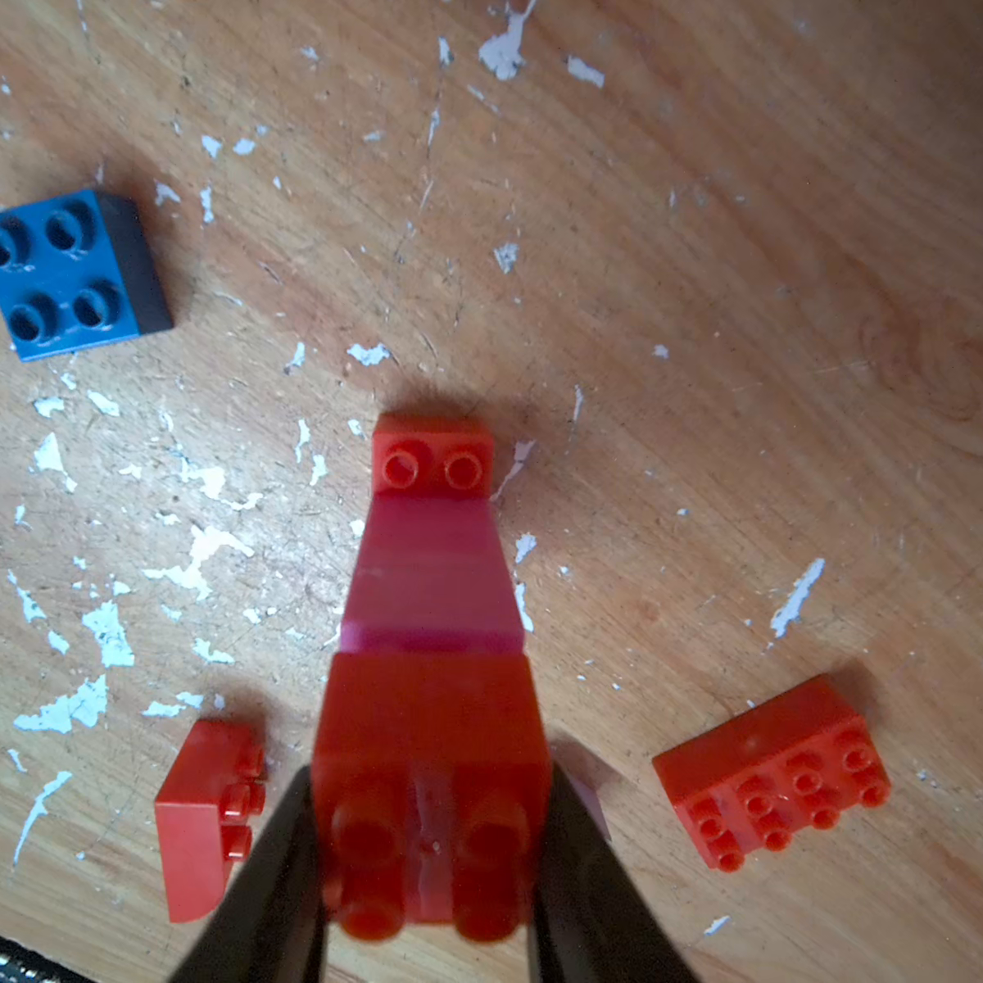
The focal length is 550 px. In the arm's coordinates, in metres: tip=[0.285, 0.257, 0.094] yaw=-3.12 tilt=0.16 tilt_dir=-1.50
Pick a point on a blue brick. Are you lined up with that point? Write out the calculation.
Blue brick: at (67, 273)
Spot straight below the gripper: (435, 567)
Offset right in the picture ≈ -0.088 m
Offset up in the picture ≈ 0.081 m
Picture right, in the arm's axes = (cos(yaw), sin(yaw)) = (cos(-3.12), sin(-3.12)) = (-1.000, -0.022)
Picture up, in the arm's axes = (-sin(yaw), cos(yaw)) = (0.022, -1.000)
Move = offset right · picture right + offset up · picture up = -0.088 · (-1.000, -0.022) + 0.081 · (0.022, -1.000) = (0.090, -0.079) m
Goal = tip + move = (0.285, 0.257) + (0.090, -0.079) = (0.375, 0.178) m
Distance to move = √(0.090² + (-0.079)²) = 0.120 m
Lined up (within 0.02 m)? 0.120 ≥ 0.02, so no
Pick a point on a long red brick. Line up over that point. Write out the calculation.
Long red brick: at (774, 771)
Spot straight below the gripper: (435, 567)
Offset right in the picture ≈ 0.109 m
Offset up in the picture ≈ -0.057 m
Picture right, in the arm's axes = (cos(yaw), sin(yaw)) = (cos(-3.12), sin(-3.12)) = (-1.000, -0.022)
Picture up, in the arm's axes = (-sin(yaw), cos(yaw)) = (0.022, -1.000)
Move = offset right · picture right + offset up · picture up = 0.109 · (-1.000, -0.022) + (-0.057) · (0.022, -1.000) = (-0.110, 0.055) m
Goal = tip + move = (0.285, 0.257) + (-0.110, 0.055) = (0.175, 0.312) m
Distance to move = √((-0.110)² + 0.055²) = 0.123 m
Lined up already (within 0.02 m)? 0.123 ≥ 0.02, so no
